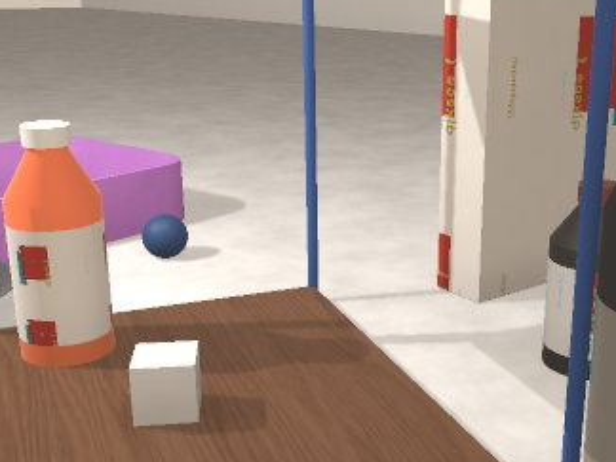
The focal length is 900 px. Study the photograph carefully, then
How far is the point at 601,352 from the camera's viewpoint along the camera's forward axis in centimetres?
34.3

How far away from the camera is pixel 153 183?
0.980 m

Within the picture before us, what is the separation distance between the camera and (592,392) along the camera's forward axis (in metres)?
0.355

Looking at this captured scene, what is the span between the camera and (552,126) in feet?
2.488

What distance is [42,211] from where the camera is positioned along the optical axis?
23.52 inches

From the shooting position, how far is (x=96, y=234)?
0.621 m

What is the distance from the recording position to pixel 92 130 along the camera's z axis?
5.187ft

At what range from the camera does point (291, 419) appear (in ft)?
1.780
